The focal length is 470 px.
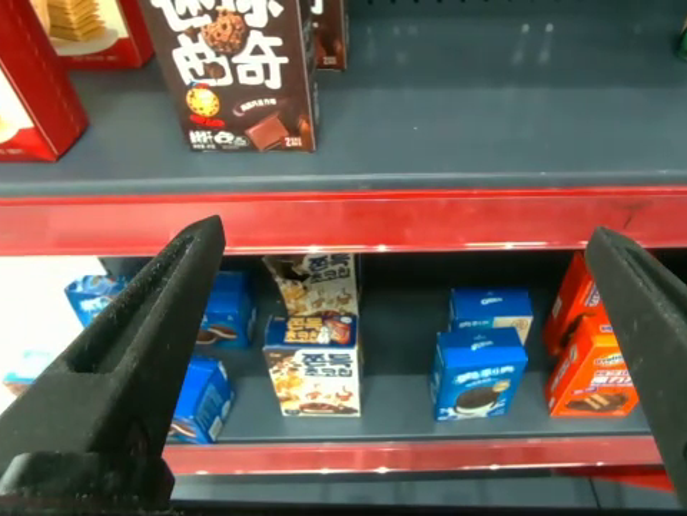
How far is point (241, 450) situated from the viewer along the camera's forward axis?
60.8 cm

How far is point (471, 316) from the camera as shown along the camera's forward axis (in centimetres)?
58.1

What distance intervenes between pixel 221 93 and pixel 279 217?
0.280ft

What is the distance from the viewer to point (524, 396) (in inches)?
24.02

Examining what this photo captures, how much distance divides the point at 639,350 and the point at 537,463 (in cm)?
57.7

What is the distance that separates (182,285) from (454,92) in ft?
1.135

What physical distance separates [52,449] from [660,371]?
105 mm

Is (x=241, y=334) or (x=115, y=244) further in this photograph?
(x=241, y=334)

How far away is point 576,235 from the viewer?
316 millimetres

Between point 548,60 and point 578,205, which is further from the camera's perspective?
point 548,60

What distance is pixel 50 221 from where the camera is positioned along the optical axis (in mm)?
317

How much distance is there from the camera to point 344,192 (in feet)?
0.996

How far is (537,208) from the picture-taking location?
11.99 inches

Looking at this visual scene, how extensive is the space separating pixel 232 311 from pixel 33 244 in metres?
0.355

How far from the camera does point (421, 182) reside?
308 millimetres

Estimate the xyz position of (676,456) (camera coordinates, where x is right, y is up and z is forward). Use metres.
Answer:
(0.061, -0.037, 0.082)

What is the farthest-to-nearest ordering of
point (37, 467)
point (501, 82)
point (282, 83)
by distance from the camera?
point (501, 82), point (282, 83), point (37, 467)

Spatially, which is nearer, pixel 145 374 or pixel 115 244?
pixel 145 374

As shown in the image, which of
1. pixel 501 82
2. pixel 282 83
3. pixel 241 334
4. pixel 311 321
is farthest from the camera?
pixel 241 334

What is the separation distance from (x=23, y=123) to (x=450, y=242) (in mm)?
291

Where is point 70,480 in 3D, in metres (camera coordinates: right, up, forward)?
(-0.037, -0.030, 0.064)

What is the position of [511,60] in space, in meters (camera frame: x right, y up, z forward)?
(0.156, 0.183, 0.426)

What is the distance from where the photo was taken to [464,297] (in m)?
0.597
